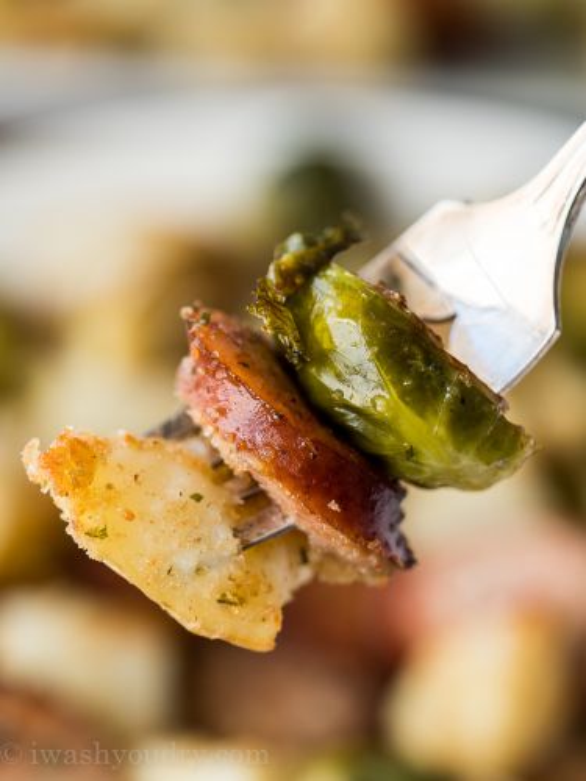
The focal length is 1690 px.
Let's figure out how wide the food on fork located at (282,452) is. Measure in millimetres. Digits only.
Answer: 33
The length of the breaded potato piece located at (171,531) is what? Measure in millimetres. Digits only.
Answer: 31
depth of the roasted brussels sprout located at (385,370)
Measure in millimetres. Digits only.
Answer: 173
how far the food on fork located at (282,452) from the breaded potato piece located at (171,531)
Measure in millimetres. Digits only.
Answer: 15
